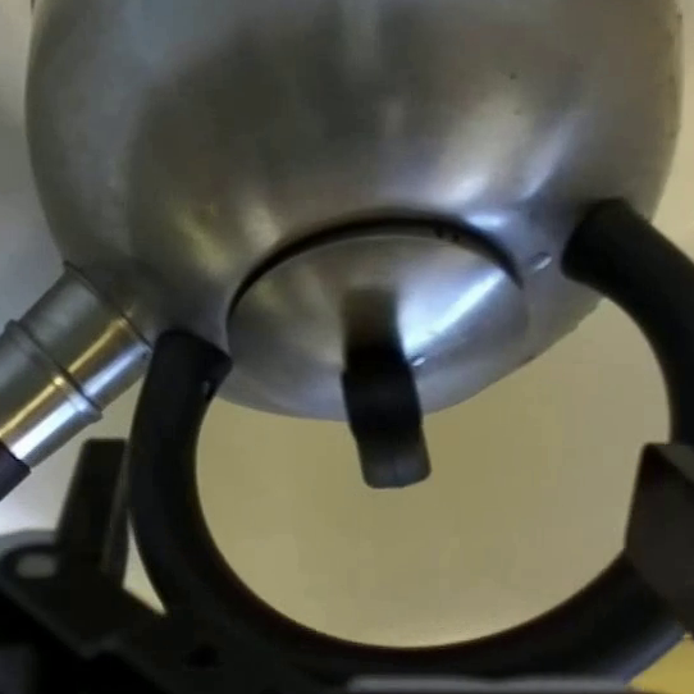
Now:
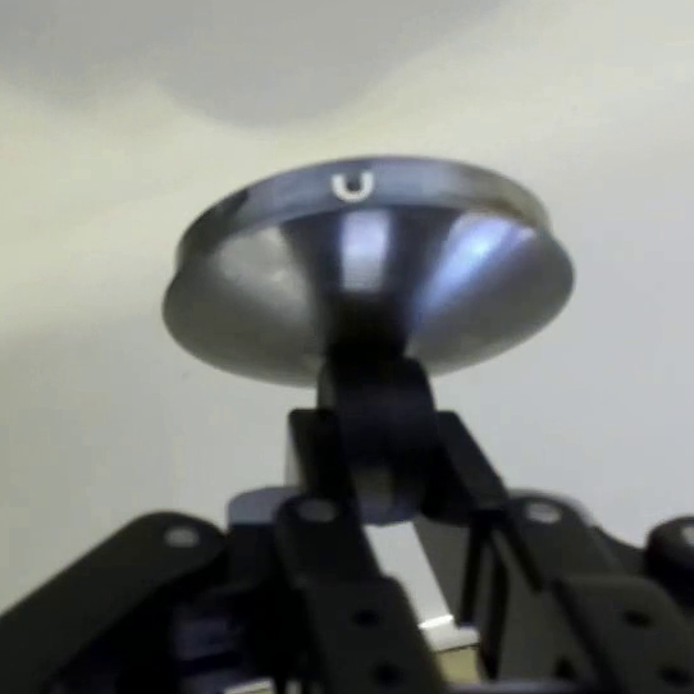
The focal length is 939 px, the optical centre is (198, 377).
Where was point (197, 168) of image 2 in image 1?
out of view
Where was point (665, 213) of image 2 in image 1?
out of view
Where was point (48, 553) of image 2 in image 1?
out of view
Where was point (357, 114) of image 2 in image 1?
out of view
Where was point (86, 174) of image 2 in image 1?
out of view
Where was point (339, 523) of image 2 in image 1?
on the gripper
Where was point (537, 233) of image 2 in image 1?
out of view
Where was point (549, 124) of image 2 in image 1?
out of view
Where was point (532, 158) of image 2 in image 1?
out of view
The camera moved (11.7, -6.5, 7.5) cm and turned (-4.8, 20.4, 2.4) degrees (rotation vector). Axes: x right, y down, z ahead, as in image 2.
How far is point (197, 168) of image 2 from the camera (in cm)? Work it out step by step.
In image 1: out of view, so can't triangulate
Depth ≈ 31.3 cm
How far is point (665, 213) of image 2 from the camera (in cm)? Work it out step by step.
In image 1: out of view, so can't triangulate
Depth ≈ 35.8 cm
